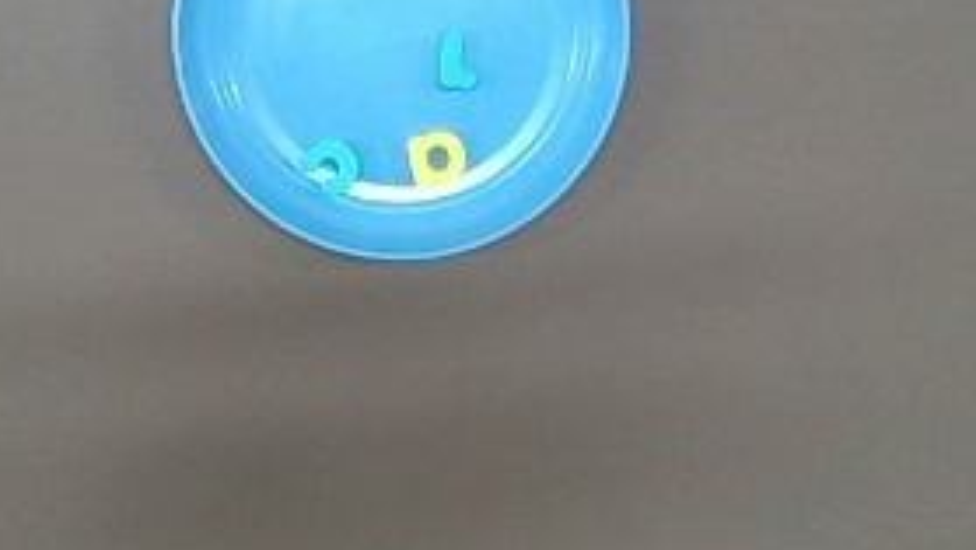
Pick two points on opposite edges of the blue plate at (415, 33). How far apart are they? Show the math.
Real size: about 19.9 cm
Edges: (169, 33), (631, 33)
Size in the image = 631 - 169 = 462 px
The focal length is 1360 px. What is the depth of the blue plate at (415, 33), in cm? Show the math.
Depth = focal length * real size / size in the image = 1360 * 19.9 / 462 = 58.6 cm
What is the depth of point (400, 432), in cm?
62.1
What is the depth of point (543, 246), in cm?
61.6
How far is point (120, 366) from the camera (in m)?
0.614
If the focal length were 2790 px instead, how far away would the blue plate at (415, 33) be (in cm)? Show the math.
Depth = focal length * real size / size in the image = 2790 * 19.9 / 462 = 120.2 cm
